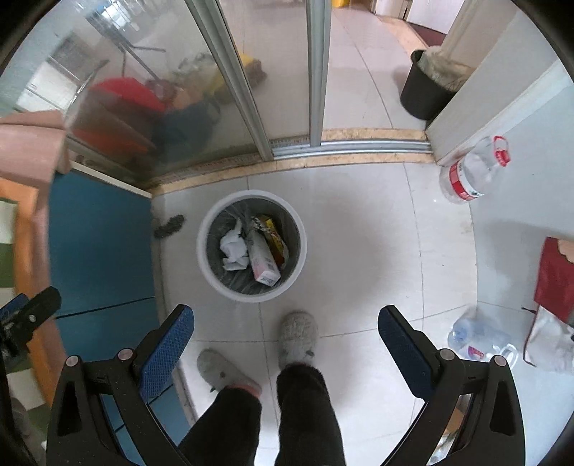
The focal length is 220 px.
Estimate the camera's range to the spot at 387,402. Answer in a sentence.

It's 660 millimetres away.

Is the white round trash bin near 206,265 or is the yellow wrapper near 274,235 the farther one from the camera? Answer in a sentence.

The yellow wrapper is further.

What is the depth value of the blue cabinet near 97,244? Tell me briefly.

414 millimetres, roughly.

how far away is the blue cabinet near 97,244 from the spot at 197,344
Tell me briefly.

Around 523 millimetres, point to point.

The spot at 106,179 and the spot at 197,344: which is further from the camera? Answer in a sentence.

The farther one is the spot at 197,344.

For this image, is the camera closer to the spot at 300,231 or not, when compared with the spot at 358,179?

yes

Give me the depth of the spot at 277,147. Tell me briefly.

Roughly 751 millimetres from the viewpoint.

